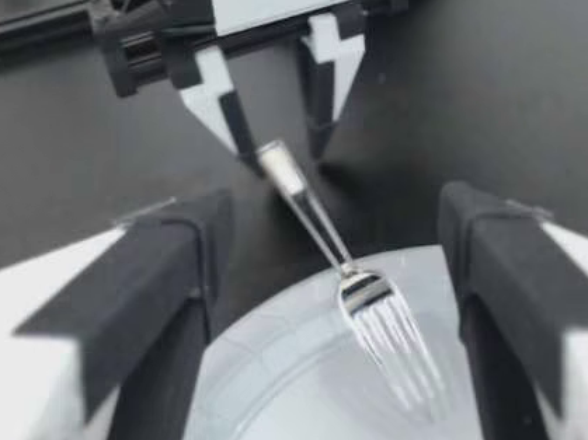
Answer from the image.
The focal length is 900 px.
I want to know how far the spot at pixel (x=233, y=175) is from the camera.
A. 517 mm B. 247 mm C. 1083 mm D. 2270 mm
A. 517 mm
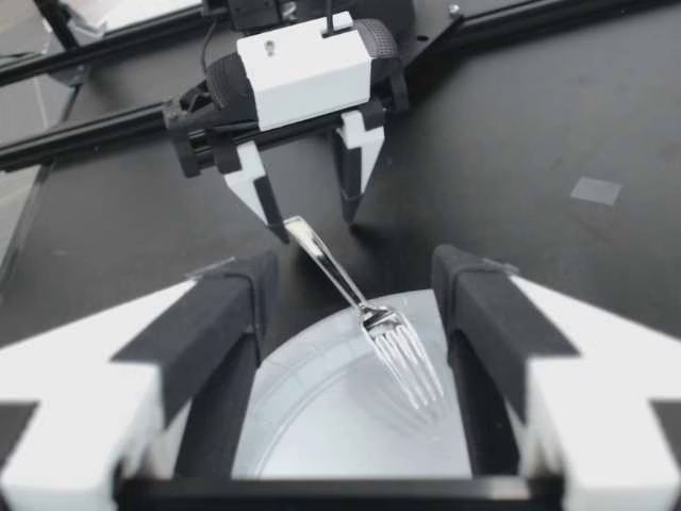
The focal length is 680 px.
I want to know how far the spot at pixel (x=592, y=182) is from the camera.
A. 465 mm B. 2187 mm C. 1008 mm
A. 465 mm
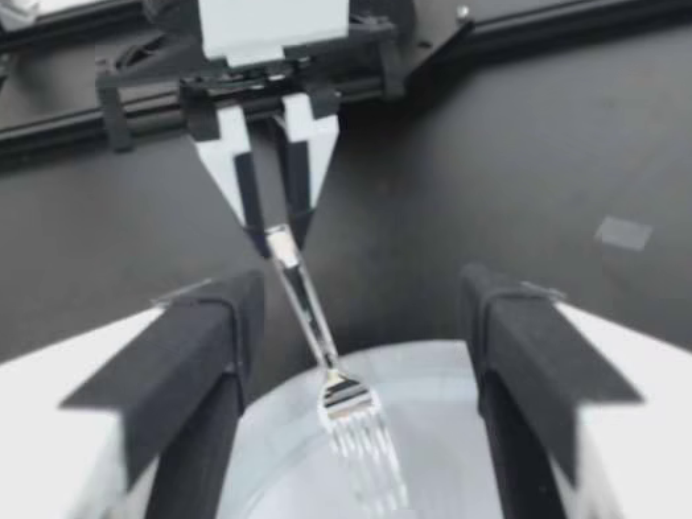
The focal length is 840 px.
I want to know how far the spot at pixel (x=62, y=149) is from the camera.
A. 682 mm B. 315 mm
A. 682 mm
